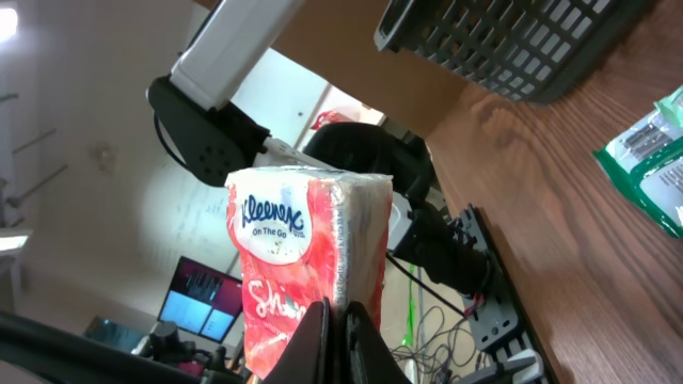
**Question:** I need to know: is the point at (64, 317) over 5.9 feet from the camera?
[a] Yes
[b] No
**Answer:** a

**Question:** I need to know: is the point at (419, 172) over 9 feet from the camera?
[a] No
[b] Yes
**Answer:** a

**Question:** I need to know: is the point at (513, 267) over 0.7 feet from the camera?
[a] No
[b] Yes
**Answer:** b

**Question:** I need to know: is the point at (118, 63) over 6 feet from the camera?
[a] No
[b] Yes
**Answer:** b

**Question:** I need to know: is the point at (95, 26) over 20 feet from the camera?
[a] Yes
[b] No
**Answer:** b

**Question:** I need to know: is the point at (427, 67) over 6 feet from the camera?
[a] No
[b] Yes
**Answer:** a

**Question:** Quick sanity check: the point at (536, 342) more than 0.92 feet out from the camera?
[a] No
[b] Yes
**Answer:** b

**Question:** Measure the point at (419, 172) to the point at (95, 26), straight line.
[a] 13 feet
[b] 9 feet
**Answer:** b

